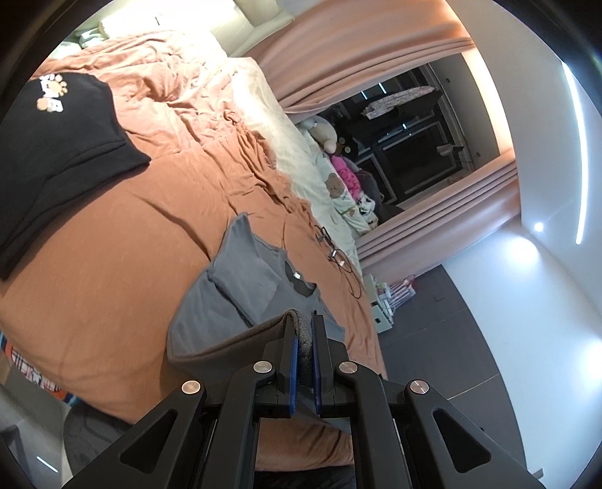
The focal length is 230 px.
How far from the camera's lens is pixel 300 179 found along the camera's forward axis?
1.141m

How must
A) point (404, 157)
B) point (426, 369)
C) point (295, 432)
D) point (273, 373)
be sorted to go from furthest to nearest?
point (404, 157), point (426, 369), point (295, 432), point (273, 373)

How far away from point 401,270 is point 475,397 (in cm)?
141.0

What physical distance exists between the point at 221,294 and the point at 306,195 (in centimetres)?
91.3

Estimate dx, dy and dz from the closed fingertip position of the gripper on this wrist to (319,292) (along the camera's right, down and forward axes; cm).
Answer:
(6.0, 7.3, 67.6)

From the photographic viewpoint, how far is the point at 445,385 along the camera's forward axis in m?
1.397

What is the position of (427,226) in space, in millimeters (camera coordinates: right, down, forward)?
(1134, -313, 1859)

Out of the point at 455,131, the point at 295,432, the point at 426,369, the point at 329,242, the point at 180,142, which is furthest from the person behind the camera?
the point at 455,131

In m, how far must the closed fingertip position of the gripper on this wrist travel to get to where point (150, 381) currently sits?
0.230

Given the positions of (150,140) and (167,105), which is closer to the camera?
(150,140)

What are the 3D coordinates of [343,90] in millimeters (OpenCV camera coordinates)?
(278, -1147, 1231)

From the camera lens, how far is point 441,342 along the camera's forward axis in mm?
1668

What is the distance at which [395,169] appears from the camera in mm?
2567

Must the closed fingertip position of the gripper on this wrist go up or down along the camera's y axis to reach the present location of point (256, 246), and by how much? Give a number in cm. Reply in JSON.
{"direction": "up", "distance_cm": 7.1}

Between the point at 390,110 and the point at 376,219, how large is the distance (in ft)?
3.553

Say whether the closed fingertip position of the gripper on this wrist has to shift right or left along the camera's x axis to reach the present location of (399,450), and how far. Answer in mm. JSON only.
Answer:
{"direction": "right", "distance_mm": 25}

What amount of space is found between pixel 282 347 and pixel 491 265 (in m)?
2.538

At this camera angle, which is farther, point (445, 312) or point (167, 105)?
point (445, 312)

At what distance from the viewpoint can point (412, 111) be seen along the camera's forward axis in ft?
5.214

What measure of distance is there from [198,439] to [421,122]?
3134mm

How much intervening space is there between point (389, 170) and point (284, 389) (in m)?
2.964

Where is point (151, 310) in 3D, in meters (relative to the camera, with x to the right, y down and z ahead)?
(-0.206, 0.067, 0.263)

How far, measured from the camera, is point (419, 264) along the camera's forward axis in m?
2.103

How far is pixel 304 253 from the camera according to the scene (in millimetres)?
849

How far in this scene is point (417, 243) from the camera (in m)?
1.966

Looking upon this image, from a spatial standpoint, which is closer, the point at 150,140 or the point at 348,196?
the point at 150,140

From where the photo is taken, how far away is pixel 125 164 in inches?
10.97
